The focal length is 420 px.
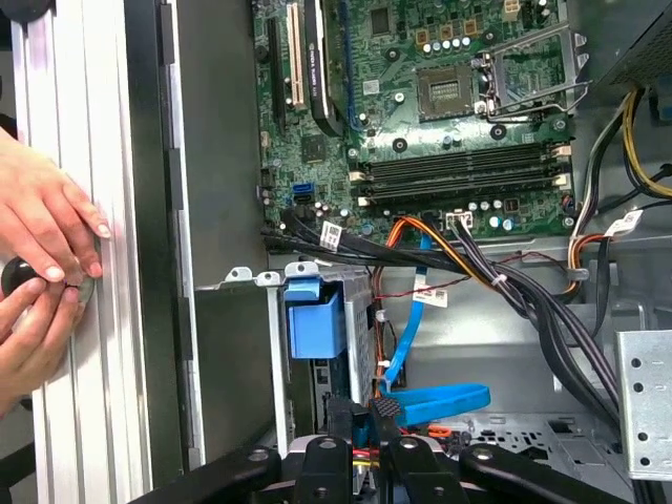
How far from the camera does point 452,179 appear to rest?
12.51 inches

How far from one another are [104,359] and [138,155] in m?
0.300

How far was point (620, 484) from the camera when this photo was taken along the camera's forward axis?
23.5 centimetres

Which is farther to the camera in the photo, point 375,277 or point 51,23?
point 51,23

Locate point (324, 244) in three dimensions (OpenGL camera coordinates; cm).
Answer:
(-0.6, 0.8, -28.2)

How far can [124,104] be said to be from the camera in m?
0.423

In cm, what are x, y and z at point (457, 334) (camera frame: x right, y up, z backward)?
(10.1, -6.4, -34.1)

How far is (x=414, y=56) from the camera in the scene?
333 mm

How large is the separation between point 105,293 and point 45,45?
0.913ft

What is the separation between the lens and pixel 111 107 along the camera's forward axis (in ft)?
1.393

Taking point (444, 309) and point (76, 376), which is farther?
point (76, 376)

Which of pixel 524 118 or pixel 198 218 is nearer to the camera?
pixel 198 218

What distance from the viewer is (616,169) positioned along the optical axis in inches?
12.00

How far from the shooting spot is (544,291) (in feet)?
0.837

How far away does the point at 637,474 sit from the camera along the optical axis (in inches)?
6.63

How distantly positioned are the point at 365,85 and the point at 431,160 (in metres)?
0.084

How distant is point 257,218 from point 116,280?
0.616ft

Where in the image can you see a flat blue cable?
(441, 402)
